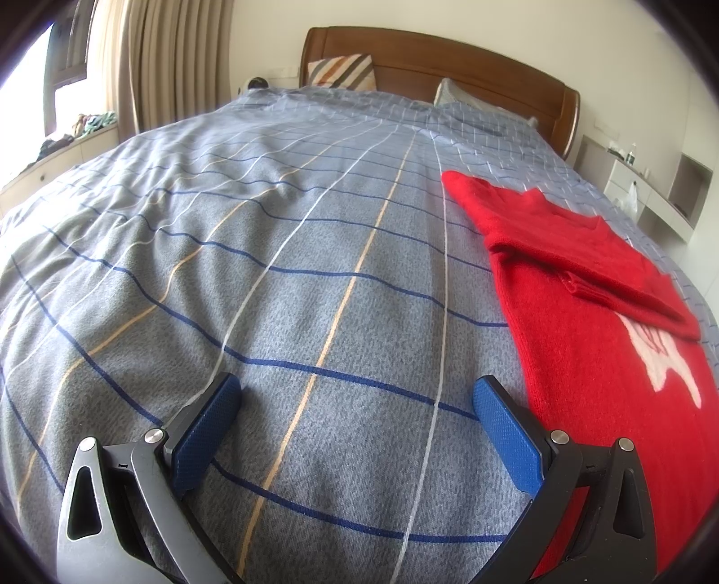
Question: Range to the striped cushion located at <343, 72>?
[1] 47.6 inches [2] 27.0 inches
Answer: [1] 47.6 inches

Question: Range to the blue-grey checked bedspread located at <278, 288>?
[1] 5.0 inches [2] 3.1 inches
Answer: [1] 5.0 inches

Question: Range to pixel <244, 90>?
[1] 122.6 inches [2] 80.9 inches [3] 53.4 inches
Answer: [3] 53.4 inches

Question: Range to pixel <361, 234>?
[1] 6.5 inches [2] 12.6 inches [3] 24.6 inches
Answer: [1] 6.5 inches

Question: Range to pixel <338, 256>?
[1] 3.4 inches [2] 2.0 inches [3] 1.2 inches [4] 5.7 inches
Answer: [4] 5.7 inches

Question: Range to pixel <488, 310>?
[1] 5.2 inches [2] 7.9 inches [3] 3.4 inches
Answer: [1] 5.2 inches

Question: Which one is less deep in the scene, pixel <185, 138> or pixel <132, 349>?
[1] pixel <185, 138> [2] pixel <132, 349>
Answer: [2] pixel <132, 349>

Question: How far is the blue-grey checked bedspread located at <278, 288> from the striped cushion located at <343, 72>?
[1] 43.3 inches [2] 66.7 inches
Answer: [2] 66.7 inches

